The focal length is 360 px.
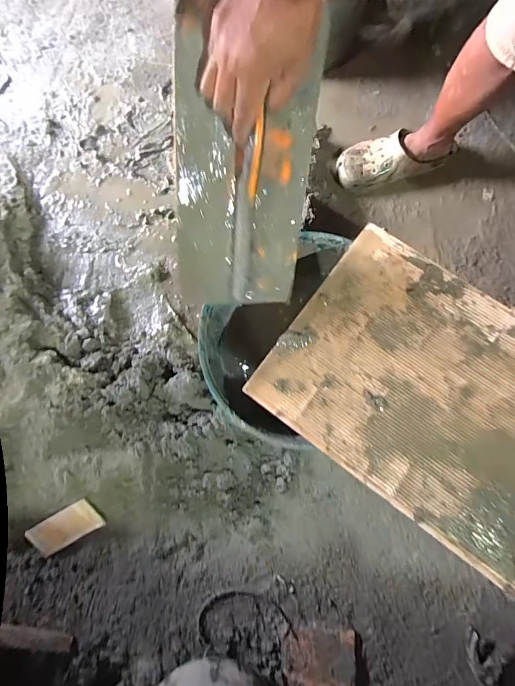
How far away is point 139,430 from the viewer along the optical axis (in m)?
0.75

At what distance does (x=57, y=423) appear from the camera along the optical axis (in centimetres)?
72.6

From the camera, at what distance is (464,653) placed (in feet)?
2.46

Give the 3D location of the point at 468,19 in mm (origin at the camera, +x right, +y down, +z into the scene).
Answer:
(531, -817, 919)

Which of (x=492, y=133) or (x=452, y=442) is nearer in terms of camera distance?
(x=452, y=442)

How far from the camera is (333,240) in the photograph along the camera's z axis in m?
0.54

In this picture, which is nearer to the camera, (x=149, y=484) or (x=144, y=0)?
(x=149, y=484)

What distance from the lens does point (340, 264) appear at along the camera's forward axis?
20.11 inches

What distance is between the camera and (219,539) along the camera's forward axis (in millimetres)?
787

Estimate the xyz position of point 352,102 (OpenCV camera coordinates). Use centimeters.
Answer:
(24.5, -62.4, 94.5)

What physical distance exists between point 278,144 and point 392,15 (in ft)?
3.16

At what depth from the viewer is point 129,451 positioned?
740mm

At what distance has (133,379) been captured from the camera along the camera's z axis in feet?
2.40

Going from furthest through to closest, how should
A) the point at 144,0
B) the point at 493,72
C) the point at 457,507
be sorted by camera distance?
1. the point at 144,0
2. the point at 493,72
3. the point at 457,507

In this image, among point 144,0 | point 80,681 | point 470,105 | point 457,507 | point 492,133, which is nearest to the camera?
point 457,507

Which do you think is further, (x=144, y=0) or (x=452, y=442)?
(x=144, y=0)

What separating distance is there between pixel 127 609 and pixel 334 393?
0.70 metres

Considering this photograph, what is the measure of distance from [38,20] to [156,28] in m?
0.35

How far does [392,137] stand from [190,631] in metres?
1.19

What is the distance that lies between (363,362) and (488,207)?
68.0 centimetres

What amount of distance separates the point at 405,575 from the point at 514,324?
0.58 metres

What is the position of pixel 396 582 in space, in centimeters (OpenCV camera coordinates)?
(28.8, 49.7, 75.4)

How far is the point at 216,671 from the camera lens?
0.69m
